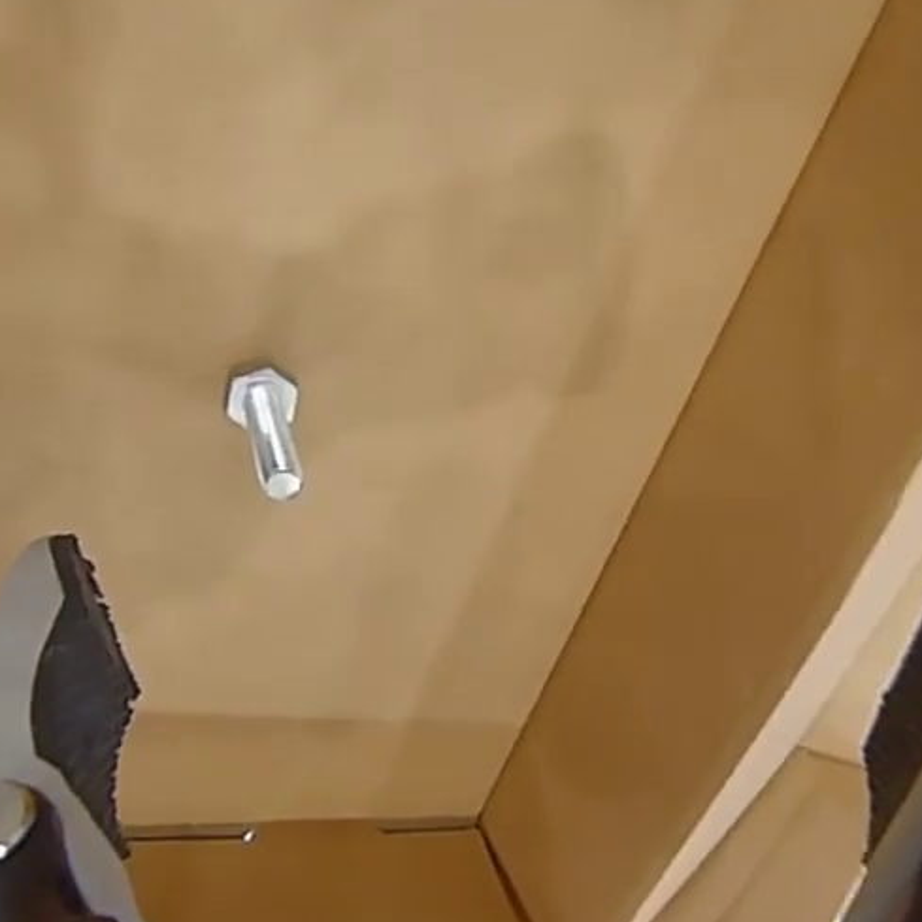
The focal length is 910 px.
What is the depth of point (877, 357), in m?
0.191
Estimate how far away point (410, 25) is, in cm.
16.5
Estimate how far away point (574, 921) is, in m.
0.251
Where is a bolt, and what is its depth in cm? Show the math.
Pixel: (264, 430)
Edges: (260, 366), (266, 496)
Size in the image = √((266 − 260)² + (496 − 366)²) = 130 px
True size ≈ 2.7 cm
Distance from the camera = focal length × true size ÷ size in the image = 910 × 2.7 ÷ 130 = 18.9 cm
